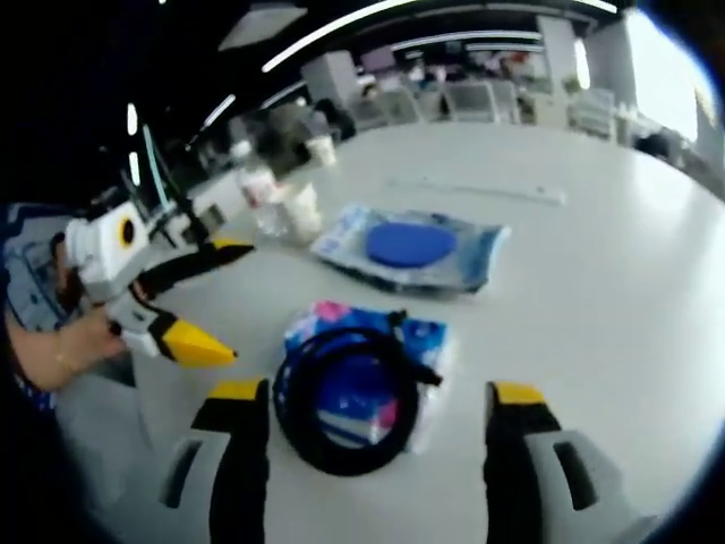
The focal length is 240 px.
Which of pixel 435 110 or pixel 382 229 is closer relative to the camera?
pixel 382 229

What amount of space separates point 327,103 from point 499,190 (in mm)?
3079

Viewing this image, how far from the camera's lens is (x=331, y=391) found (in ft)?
0.533

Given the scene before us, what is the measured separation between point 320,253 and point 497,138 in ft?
1.828

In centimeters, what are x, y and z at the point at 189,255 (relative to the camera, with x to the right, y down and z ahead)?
(-19.0, -2.3, 19.7)

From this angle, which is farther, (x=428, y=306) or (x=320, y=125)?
(x=320, y=125)

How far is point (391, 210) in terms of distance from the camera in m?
0.347

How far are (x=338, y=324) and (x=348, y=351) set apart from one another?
2.06 inches

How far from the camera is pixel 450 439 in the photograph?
127 mm

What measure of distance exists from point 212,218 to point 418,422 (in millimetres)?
1998

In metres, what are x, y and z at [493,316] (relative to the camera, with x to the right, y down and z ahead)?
(0.101, 0.033, 0.183)

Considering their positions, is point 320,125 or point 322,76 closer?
point 320,125

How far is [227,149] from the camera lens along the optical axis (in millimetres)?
4257

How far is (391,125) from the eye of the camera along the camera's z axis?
7.138 ft

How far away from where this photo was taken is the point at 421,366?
0.425ft

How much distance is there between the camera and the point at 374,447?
0.129 metres

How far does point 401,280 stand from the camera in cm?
22.1
